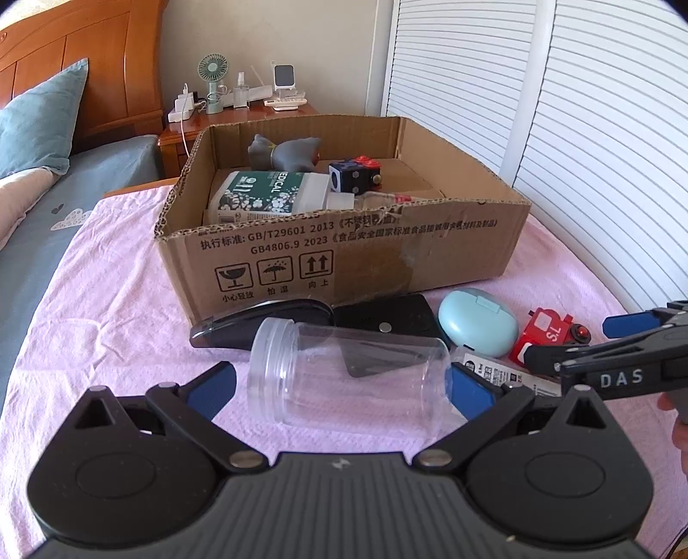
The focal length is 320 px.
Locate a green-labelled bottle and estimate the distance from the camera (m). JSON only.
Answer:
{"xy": [267, 191], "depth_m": 0.218}

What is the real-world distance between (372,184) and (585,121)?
0.43 metres

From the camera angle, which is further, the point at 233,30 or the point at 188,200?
the point at 233,30

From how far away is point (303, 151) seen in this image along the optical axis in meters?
0.31

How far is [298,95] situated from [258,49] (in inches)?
10.08

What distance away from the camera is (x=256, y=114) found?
840 millimetres

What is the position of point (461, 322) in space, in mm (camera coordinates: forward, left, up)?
(195, -78, -21)

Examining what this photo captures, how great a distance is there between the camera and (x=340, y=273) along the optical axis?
0.20 metres

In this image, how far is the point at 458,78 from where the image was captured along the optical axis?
2.275 ft

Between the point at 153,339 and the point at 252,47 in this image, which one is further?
the point at 252,47

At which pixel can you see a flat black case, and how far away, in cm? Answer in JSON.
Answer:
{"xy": [387, 320], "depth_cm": 20.5}

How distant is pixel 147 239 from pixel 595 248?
2.107 feet

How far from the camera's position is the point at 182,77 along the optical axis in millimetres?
854

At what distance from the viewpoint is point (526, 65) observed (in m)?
0.44

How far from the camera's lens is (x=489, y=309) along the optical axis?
200 millimetres

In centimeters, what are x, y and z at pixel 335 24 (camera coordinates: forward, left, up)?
(90.1, 1.9, 99.5)

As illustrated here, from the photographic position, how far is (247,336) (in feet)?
0.58

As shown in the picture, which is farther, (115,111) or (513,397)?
(115,111)

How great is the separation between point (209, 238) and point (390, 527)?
0.15 m

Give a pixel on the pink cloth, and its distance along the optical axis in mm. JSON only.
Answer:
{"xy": [108, 310], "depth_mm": 203}

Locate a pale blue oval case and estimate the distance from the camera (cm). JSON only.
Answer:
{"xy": [477, 320], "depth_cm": 19.4}
